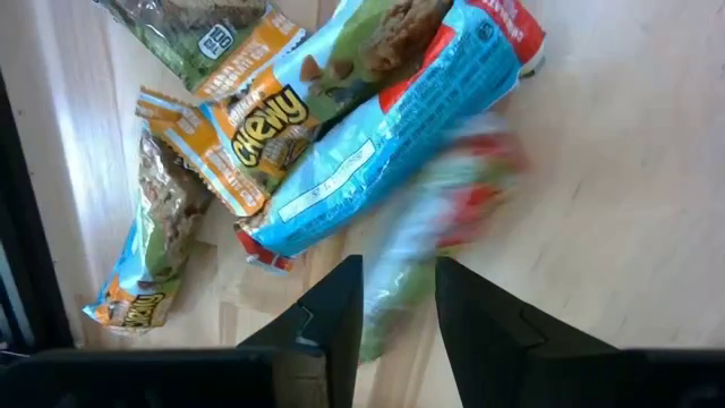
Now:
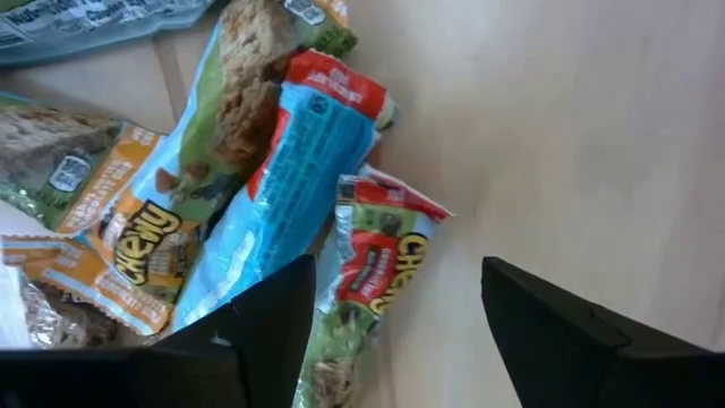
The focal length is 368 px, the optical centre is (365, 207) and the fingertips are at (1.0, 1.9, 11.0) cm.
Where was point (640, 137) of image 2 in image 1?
out of view
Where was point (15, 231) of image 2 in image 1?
[153, 85]
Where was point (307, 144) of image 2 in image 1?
[459, 69]
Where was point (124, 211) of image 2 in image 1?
[261, 90]
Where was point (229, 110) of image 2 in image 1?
[395, 14]
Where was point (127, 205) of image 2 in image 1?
[266, 85]
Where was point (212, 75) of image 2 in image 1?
out of view
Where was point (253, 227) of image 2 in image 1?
[375, 139]
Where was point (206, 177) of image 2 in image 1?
[347, 77]
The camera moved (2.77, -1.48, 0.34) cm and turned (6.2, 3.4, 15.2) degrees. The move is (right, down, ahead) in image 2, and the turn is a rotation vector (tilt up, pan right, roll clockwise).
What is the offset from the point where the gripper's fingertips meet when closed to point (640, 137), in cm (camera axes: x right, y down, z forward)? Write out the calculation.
Same point in image 1: out of view, so can't triangulate
Depth ≈ 12.9 cm
Right of the camera ≈ 9.8 cm
Down from the camera ≈ -2.5 cm
From the fingertips = (right, down, depth) − fingertips = (9.8, -2.5, 12.9) − (1.0, 1.9, 11.0) = (8.8, -4.4, 1.9) cm
Would the fingertips close on that exact spot? no
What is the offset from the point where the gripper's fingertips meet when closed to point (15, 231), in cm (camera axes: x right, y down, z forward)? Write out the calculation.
Same point in image 1: (153, 85)
Lens distortion: small
With the camera's turn undone = (153, 85) rotated by (-6.2, -3.4, -15.2) degrees = (108, 187)
Disparity in x = 108 − 15 = 93 px
Pixels from centre = 108 − 365 = -257 px
Depth = (focal length × move right − pixels from centre × move ahead) ÷ disparity = (368 × 2.77 − (-257) × 0.34) ÷ 93 = (1019.36 − (-87.38)) ÷ 93 = 1106.74 ÷ 93 = 11.9 cm
Right of the camera ≈ -11.5 cm
Down from the camera ≈ 0.8 cm
From the fingertips = (right, down, depth) − fingertips = (-11.5, 0.8, 11.9) − (1.0, 1.9, 11.0) = (-12.5, -1.1, 0.9) cm
Would the fingertips close on that exact spot? no
